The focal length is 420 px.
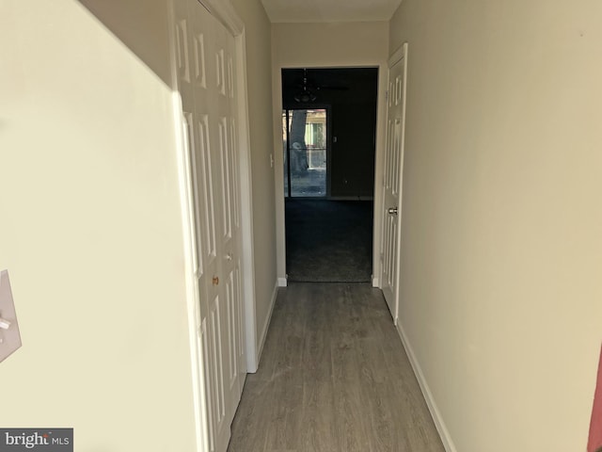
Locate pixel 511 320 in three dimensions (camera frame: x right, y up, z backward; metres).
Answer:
(0.69, -0.31, -1.36)

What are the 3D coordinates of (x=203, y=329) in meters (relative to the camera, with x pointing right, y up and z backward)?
(-0.37, -0.39, -1.58)

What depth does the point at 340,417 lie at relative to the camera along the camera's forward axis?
2.25 m

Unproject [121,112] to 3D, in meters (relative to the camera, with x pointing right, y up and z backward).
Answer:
(-0.41, 0.26, -0.96)

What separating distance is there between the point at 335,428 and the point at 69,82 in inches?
79.4

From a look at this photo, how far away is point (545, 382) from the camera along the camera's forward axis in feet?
3.83

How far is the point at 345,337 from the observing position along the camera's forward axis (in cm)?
312

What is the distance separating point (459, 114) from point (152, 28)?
1327mm

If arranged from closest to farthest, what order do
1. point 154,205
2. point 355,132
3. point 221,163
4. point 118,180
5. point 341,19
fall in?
1. point 118,180
2. point 154,205
3. point 221,163
4. point 341,19
5. point 355,132

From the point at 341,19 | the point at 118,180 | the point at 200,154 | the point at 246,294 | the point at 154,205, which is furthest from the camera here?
the point at 341,19

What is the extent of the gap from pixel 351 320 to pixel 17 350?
115 inches

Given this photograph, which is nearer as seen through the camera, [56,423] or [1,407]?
[1,407]

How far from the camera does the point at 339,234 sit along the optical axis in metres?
6.26

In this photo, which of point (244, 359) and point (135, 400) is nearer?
point (135, 400)

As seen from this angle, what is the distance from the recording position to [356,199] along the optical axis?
29.8 feet

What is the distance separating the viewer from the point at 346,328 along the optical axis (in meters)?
3.28

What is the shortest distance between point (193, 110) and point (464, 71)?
1.17 m

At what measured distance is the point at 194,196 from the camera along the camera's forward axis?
1.44m

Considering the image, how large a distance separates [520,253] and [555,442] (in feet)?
1.72

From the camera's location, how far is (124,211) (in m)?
0.99

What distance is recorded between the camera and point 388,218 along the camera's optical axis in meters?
3.72

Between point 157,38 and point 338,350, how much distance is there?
236 centimetres

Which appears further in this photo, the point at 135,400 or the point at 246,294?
the point at 246,294
